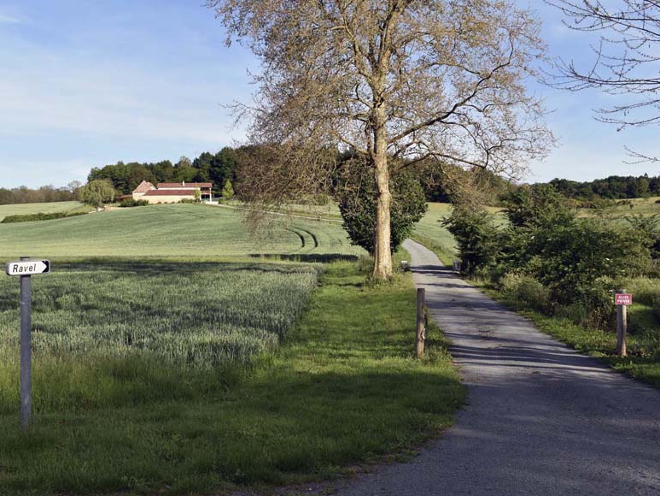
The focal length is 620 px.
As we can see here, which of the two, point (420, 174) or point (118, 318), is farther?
point (420, 174)

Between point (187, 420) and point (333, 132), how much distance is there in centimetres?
1497

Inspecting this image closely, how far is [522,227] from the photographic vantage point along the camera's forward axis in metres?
26.0

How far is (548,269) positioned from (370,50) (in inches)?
416

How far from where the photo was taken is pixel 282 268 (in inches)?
1334

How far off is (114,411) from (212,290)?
52.0 feet

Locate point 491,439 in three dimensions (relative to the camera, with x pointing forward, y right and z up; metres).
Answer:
(6.57, 1.71, -2.02)

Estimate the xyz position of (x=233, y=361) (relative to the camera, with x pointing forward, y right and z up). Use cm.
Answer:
(1026, -159, -187)

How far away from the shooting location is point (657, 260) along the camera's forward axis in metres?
30.9

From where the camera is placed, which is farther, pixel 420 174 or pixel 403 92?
pixel 420 174

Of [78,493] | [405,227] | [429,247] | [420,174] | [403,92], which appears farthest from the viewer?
[429,247]

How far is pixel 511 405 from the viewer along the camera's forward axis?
26.3 ft

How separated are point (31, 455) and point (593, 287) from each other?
550 inches

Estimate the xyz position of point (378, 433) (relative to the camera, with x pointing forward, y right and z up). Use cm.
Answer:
(656, 51, -195)

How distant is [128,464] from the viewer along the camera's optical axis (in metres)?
5.27

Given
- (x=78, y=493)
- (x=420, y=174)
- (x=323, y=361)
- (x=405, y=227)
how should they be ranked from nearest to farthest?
(x=78, y=493) → (x=323, y=361) → (x=420, y=174) → (x=405, y=227)

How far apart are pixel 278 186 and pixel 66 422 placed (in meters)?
16.2

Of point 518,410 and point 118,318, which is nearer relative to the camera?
point 518,410

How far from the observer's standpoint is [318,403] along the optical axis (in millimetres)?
7770

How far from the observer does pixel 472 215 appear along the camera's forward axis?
29642 mm

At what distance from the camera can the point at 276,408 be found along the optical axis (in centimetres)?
753

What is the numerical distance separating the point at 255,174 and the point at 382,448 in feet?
59.0

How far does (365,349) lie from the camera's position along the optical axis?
11.9 metres
